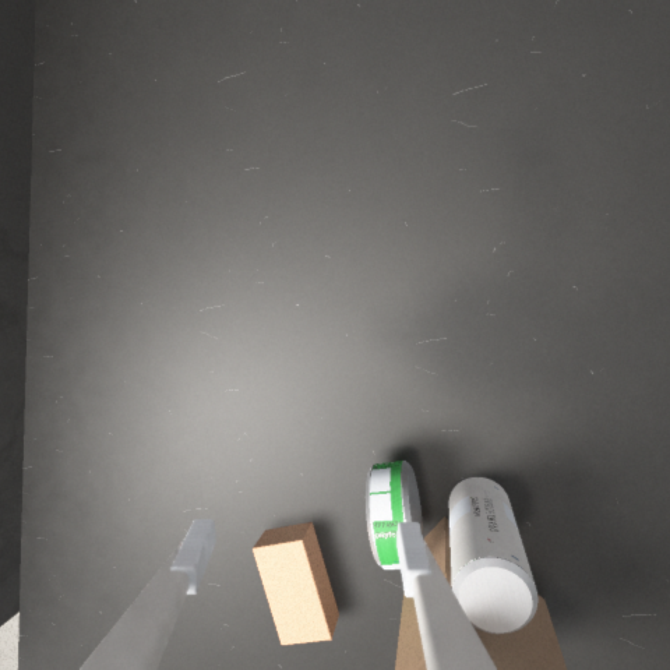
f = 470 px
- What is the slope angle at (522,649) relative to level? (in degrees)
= 90
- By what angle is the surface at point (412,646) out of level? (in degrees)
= 90
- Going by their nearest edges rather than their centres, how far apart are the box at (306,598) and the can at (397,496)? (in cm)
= 7.3
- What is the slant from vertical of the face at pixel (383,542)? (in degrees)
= 88
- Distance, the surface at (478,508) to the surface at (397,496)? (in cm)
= 6.3
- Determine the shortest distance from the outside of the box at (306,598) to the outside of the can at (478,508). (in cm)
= 13.5
